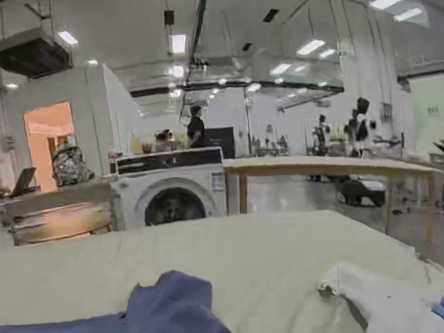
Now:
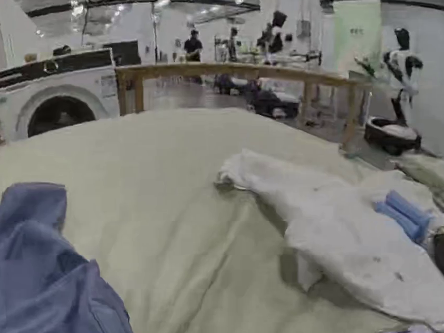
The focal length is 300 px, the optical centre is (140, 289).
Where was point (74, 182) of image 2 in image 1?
[215, 277]
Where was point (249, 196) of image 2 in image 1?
[343, 301]
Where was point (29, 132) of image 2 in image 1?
[146, 216]
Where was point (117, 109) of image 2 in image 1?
[224, 203]
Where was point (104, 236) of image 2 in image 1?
[241, 323]
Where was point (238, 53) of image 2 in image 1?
[327, 141]
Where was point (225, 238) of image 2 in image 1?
[326, 332]
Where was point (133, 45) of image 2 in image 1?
[229, 131]
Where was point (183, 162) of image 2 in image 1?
[293, 268]
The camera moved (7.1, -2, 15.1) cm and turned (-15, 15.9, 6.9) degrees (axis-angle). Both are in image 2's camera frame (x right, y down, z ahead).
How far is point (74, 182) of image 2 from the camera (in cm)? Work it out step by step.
In image 1: (215, 277)
Lens distortion: too large to triangulate
Depth by eye ≈ 47.9 cm
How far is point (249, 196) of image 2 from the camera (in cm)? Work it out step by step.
In image 1: (343, 301)
Lens distortion: too large to triangulate
Depth by eye ≈ 37.0 cm
